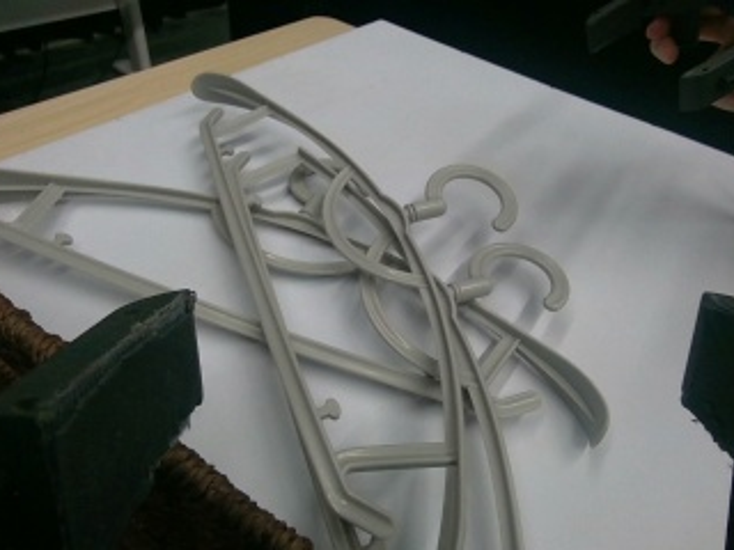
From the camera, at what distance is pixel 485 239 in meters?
0.378

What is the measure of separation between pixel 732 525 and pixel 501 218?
0.237m

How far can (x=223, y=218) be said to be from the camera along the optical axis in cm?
35.0

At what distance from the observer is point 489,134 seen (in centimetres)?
49.3

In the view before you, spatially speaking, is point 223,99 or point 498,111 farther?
point 498,111

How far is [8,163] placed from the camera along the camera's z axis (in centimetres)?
37.9

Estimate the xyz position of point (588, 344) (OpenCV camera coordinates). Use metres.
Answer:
(0.144, 0.046, 0.315)

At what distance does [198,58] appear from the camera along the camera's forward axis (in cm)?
57.9

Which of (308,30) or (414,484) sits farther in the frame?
(308,30)

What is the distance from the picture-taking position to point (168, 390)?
7.9 cm

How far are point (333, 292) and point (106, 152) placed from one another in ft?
0.742

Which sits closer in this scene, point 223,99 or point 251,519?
point 251,519

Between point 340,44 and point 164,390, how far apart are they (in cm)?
60.2

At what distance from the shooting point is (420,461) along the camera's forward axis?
23.8 centimetres

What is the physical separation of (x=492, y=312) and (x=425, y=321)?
0.042 metres

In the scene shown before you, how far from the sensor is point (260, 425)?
256 millimetres

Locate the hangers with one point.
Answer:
(370, 301)

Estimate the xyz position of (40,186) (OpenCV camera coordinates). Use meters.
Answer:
(-0.217, -0.059, 0.343)
